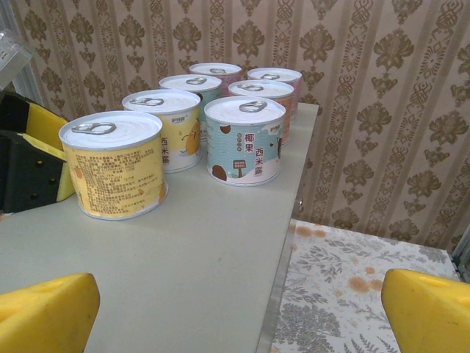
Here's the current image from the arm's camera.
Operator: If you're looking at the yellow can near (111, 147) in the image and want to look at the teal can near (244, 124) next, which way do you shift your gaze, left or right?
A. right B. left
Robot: A
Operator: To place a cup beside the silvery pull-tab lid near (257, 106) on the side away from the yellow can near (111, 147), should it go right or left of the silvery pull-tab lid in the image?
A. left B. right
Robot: B
